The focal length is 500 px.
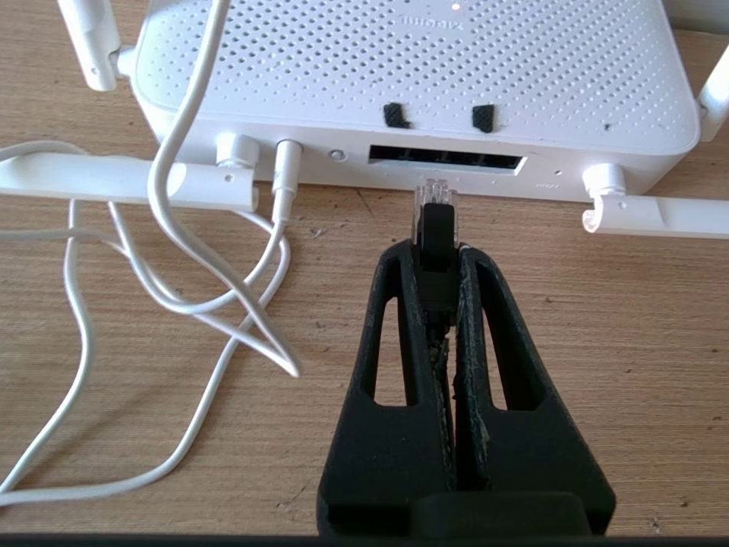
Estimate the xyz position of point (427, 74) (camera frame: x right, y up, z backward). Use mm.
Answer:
(22, 69, -170)

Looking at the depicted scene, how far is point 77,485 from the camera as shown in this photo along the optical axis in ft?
0.476

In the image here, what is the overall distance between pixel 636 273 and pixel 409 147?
101 mm

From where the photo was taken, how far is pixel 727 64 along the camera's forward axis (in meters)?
0.174

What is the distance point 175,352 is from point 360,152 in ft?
0.298

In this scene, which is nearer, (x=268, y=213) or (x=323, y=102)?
(x=323, y=102)

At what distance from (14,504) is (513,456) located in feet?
0.478

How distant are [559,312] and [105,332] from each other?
156 millimetres

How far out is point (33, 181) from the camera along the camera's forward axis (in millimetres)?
157

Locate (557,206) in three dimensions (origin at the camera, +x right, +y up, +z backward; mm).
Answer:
(79, 27, -195)

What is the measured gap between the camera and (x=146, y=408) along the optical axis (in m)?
0.154

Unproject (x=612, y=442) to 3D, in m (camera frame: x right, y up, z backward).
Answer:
(0.083, -0.057, -0.158)

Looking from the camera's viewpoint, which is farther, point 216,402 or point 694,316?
point 694,316

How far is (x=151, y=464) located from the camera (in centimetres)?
14.8

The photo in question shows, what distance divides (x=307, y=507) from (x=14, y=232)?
119 millimetres

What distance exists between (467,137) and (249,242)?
8.5 cm

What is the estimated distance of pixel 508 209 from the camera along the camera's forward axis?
0.193m

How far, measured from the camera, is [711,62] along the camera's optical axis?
0.758 feet

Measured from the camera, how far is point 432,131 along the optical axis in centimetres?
16.3

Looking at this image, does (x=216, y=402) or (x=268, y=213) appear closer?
(x=216, y=402)

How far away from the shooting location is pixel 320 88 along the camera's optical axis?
6.51 inches
